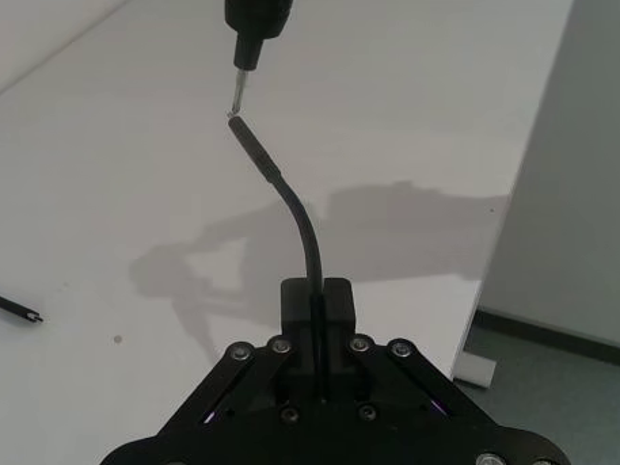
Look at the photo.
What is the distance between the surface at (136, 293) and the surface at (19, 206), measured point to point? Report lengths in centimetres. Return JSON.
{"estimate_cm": 14.6}
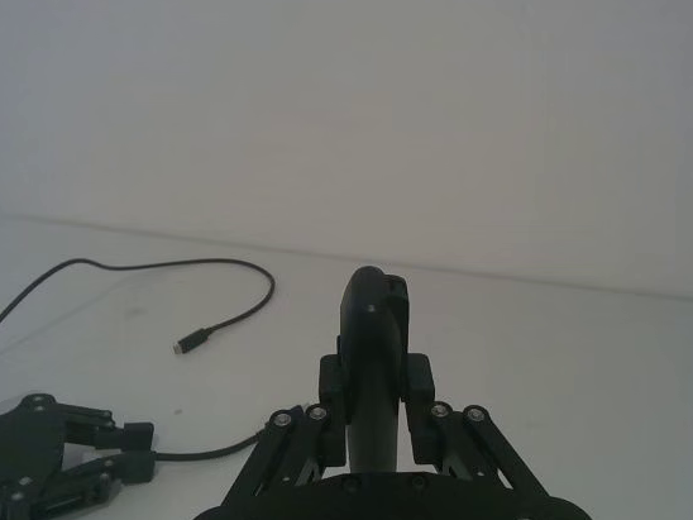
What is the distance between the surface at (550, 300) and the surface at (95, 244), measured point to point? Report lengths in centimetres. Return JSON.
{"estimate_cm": 59.9}
